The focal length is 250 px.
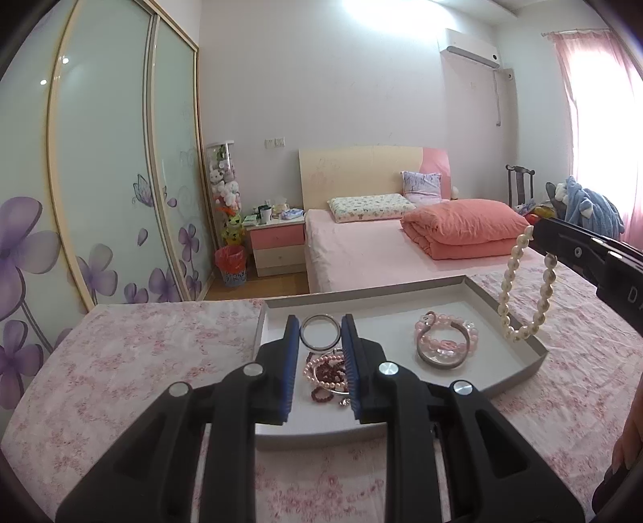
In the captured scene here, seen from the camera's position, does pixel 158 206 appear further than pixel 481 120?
No

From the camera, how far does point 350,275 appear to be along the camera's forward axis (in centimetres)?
111.3

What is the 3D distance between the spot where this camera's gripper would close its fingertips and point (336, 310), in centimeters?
22.3

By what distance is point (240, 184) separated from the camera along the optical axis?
2.10 m

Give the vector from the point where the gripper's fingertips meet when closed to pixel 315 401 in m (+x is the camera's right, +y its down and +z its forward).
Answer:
(-0.005, 0.104, 0.089)

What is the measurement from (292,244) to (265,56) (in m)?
1.79

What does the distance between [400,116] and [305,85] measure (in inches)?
37.34

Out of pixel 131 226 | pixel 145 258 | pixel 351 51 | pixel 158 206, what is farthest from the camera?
pixel 351 51

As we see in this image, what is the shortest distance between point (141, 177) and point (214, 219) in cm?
109.3

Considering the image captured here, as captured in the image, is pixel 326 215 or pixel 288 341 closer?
pixel 288 341

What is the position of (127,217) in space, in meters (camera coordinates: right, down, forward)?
(-0.984, -0.229, 0.958)

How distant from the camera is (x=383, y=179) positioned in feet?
7.01

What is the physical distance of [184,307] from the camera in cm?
39.1

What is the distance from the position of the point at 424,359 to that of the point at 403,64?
8.720 feet

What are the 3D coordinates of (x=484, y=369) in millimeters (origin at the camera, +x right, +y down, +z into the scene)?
(190, 125, 222)

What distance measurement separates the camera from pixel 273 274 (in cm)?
209.2

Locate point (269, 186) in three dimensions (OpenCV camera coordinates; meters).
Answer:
(-0.468, -0.689, 2.141)

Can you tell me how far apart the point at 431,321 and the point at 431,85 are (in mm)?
2646

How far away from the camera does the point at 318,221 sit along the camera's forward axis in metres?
1.86

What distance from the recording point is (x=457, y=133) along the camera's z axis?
2.08m

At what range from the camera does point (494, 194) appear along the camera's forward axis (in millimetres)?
2389

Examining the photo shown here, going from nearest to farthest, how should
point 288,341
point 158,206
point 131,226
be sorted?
1. point 288,341
2. point 131,226
3. point 158,206

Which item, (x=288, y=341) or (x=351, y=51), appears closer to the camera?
(x=288, y=341)

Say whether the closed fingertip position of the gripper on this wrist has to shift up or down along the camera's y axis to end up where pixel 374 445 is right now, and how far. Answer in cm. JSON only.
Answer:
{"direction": "down", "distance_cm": 12.6}

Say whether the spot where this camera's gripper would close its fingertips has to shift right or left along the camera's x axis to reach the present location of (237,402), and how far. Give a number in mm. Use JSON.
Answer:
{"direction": "left", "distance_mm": 23}

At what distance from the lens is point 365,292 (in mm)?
353

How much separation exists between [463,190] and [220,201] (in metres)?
2.49
